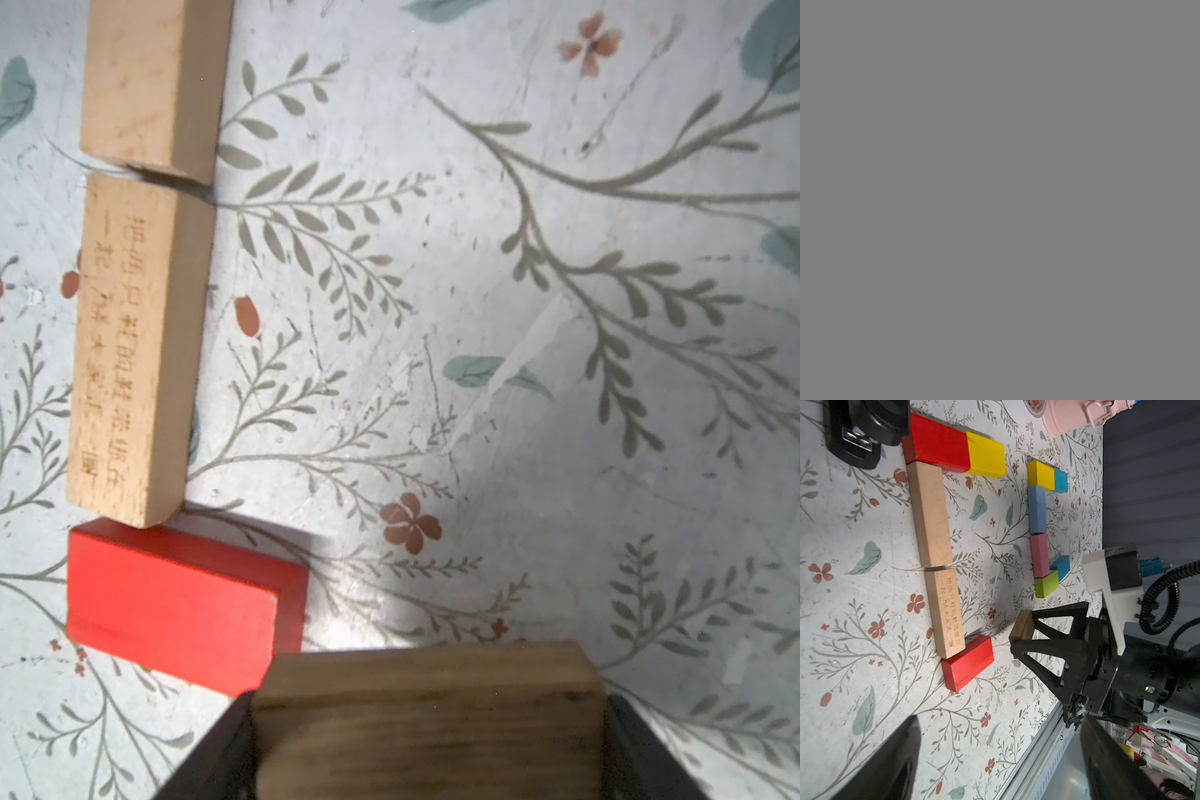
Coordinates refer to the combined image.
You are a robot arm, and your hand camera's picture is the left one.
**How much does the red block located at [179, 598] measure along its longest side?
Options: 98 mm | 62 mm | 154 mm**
62 mm

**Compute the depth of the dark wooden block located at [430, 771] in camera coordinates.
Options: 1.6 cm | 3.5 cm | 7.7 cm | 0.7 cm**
7.7 cm

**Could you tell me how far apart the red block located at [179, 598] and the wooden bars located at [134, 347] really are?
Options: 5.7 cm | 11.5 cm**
5.7 cm

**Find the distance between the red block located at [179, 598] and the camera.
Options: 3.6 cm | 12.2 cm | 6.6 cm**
12.2 cm

